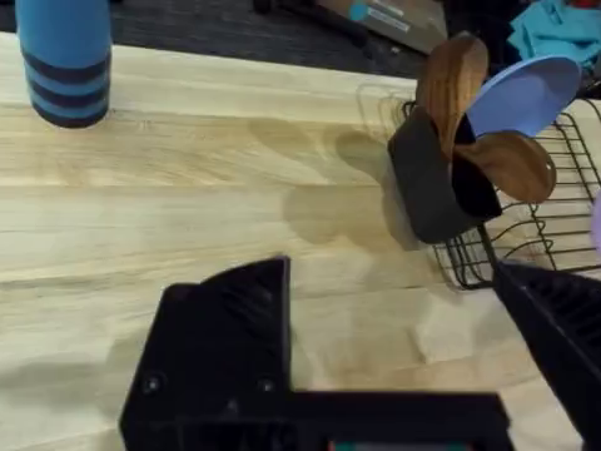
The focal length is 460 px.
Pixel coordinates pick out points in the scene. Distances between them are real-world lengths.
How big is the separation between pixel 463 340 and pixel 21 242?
1.625 ft

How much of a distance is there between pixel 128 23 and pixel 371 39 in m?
1.040

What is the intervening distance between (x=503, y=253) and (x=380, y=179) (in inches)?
8.24

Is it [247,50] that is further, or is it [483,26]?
[483,26]

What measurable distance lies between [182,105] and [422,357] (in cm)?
40.4

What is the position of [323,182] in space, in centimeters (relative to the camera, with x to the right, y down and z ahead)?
(2.9, -5.4, 56.7)

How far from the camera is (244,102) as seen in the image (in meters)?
0.565

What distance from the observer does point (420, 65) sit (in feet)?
6.979

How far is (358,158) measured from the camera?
0.603 metres

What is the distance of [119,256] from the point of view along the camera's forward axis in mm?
439

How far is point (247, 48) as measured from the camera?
5.857ft

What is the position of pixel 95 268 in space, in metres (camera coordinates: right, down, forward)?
(-0.193, 0.041, 0.427)

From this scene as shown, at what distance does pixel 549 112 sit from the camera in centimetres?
66.1

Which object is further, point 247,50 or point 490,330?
point 247,50

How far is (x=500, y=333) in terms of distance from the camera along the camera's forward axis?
1.932ft

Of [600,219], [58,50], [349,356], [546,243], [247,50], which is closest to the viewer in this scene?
[58,50]

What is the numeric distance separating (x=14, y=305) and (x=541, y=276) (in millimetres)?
406

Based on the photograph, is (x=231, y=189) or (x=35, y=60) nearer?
(x=35, y=60)

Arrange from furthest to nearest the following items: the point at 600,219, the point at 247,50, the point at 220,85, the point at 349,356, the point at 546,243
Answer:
the point at 247,50 → the point at 546,243 → the point at 220,85 → the point at 349,356 → the point at 600,219

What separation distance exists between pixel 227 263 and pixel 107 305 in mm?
123

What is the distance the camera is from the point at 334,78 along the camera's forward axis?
64.0 centimetres

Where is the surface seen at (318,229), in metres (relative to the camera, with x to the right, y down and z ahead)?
(0.021, 0.005, 0.538)

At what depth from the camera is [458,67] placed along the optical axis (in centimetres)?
43.4
